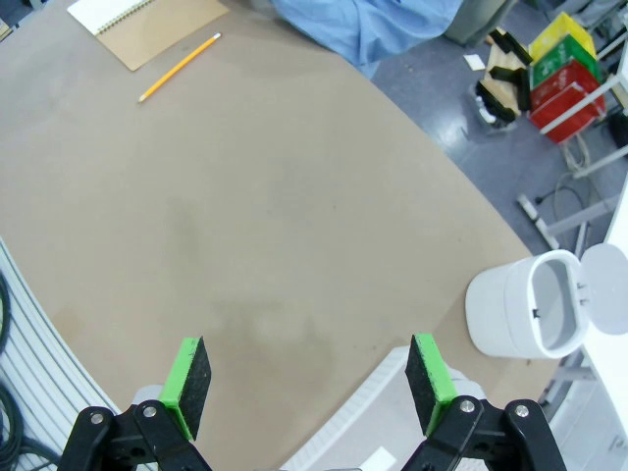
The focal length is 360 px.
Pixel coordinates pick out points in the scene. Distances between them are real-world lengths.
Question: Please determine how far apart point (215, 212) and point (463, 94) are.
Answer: 180.0 cm.

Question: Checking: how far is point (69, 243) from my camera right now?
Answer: 39.7 cm.

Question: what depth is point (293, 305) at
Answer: 44.1 cm.

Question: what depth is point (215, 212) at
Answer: 44.7 cm.

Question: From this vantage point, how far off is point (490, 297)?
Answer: 42.9 cm.

